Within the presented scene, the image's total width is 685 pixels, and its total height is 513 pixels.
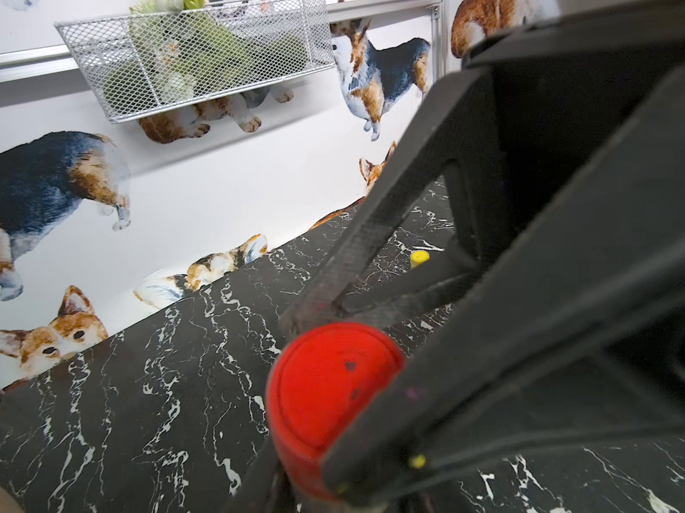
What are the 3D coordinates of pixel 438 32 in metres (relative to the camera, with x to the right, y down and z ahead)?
(0.269, -0.588, 0.783)

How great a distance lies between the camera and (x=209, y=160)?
601 mm

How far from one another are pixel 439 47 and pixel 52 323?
42.67 inches

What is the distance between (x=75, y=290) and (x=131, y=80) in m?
0.38

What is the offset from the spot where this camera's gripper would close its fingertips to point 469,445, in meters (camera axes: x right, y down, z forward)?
(0.022, -0.014, -0.041)

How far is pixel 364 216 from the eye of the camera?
7.5 cm

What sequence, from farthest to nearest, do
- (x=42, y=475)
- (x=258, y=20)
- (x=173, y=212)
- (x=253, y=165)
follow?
(x=253, y=165)
(x=173, y=212)
(x=258, y=20)
(x=42, y=475)

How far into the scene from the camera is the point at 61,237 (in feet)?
1.66

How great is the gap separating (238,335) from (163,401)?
5.00 inches

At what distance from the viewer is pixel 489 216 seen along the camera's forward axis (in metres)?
0.09

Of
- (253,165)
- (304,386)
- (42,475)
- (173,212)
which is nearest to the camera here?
(304,386)

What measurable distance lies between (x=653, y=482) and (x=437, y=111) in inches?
14.66

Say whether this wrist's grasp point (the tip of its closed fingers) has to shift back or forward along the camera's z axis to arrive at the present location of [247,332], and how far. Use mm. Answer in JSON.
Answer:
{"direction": "forward", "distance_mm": 394}

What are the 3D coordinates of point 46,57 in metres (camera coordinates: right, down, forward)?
(-0.415, -0.262, 0.407)

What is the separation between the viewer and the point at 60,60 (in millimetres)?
413

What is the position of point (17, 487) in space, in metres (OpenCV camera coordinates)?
(-0.394, 0.263, 0.364)

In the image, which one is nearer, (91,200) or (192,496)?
(192,496)

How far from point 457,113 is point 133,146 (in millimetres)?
625

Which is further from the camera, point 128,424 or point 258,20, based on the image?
point 258,20

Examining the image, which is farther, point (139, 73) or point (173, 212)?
point (173, 212)

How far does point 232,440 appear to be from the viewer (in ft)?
0.27

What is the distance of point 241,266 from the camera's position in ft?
2.18

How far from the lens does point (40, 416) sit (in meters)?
0.44

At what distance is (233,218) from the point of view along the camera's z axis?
666mm

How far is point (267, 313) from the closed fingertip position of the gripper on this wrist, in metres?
0.45

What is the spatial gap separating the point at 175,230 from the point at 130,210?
82 mm

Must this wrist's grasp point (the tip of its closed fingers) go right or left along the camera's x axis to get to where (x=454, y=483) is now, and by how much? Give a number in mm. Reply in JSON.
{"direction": "right", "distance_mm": 28}
